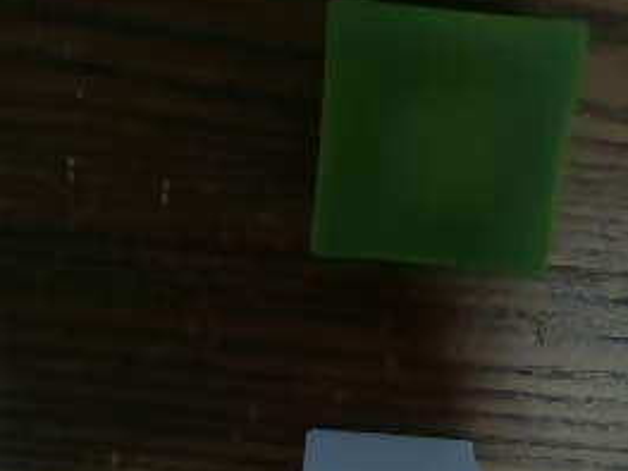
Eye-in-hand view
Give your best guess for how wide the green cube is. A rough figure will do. 1 inch
